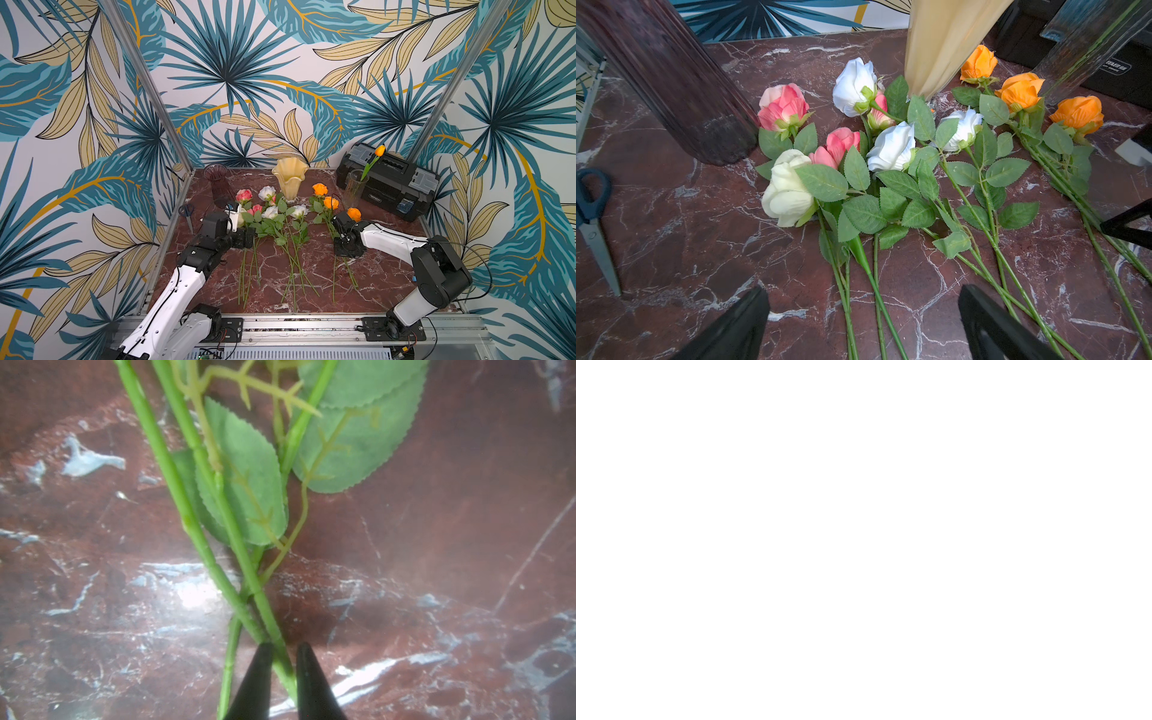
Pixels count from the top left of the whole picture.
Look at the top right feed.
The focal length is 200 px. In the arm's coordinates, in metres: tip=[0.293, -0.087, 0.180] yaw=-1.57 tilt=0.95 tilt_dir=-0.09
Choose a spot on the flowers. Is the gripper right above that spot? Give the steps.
Flowers: at (892, 149)
Spot straight below the gripper: (846, 291)
Offset right in the image ≈ 0.048 m
Offset up in the image ≈ 0.148 m
Image right, in the arm's axes = (cos(yaw), sin(yaw)) = (cos(-1.57), sin(-1.57)) = (0.001, -1.000)
Image up, in the arm's axes = (-sin(yaw), cos(yaw)) = (1.000, 0.001)
Move = offset right * image right + offset up * image up = 0.048 * (0.001, -1.000) + 0.148 * (1.000, 0.001) = (0.148, -0.048) m
New position = tip + move = (0.293, -0.087) + (0.148, -0.048) = (0.441, -0.135) m
Distance to move = sqrt(0.148^2 + (-0.048)^2) = 0.156 m
Lined up (within 0.02 m)? 0.156 >= 0.02, so no
